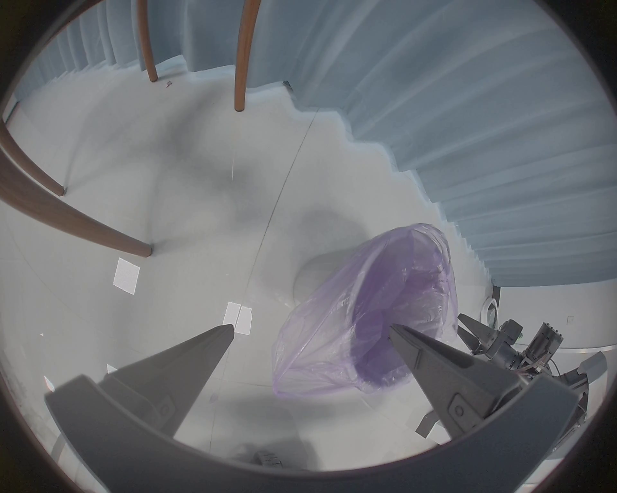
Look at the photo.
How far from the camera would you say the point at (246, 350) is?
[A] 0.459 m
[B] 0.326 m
[B] 0.326 m
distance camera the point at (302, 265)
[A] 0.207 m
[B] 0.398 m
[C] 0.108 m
[B] 0.398 m
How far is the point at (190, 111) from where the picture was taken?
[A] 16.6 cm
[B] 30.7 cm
[B] 30.7 cm
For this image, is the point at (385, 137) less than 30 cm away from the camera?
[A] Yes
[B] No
[B] No
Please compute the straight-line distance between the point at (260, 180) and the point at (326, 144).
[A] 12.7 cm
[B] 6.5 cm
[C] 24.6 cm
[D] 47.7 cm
[C] 24.6 cm
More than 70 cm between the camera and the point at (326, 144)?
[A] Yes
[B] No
[B] No
